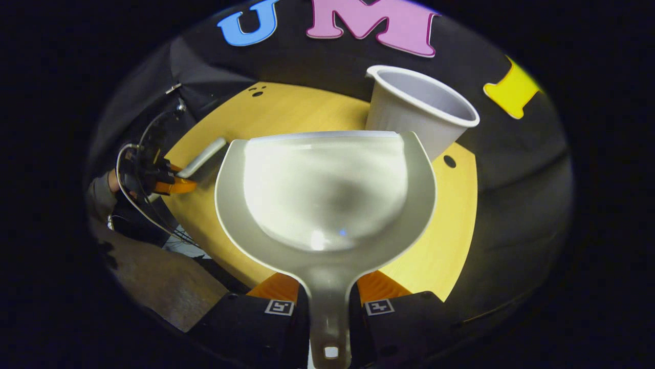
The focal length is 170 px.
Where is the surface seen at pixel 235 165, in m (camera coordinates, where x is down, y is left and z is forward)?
(-0.028, 0.101, 0.155)

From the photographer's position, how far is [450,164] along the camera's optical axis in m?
0.401

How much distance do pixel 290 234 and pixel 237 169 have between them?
9.7 centimetres

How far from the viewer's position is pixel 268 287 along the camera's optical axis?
0.089m

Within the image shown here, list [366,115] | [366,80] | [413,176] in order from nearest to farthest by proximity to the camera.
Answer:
[413,176] < [366,80] < [366,115]

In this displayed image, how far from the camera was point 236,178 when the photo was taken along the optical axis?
155 mm

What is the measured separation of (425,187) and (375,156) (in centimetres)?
6.3

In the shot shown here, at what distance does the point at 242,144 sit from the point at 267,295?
0.172 m

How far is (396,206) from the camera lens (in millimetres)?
153

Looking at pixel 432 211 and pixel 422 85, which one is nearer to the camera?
pixel 432 211

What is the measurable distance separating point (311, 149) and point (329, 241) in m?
0.106

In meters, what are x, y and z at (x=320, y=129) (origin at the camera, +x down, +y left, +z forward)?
(-0.205, 0.026, 0.470)

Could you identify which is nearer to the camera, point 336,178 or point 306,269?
point 306,269

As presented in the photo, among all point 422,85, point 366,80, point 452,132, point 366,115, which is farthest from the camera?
point 366,115

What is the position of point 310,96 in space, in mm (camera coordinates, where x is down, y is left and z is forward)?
(-411, 70, 549)

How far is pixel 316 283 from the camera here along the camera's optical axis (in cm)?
9.5

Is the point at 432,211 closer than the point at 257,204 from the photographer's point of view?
Yes

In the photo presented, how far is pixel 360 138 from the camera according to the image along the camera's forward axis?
0.163 meters

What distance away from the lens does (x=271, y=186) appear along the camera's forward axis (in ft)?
0.540

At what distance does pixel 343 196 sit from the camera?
16.2 cm

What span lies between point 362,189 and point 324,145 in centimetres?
6.5

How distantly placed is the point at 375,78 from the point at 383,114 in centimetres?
7.6

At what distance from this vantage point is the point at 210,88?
0.521 m
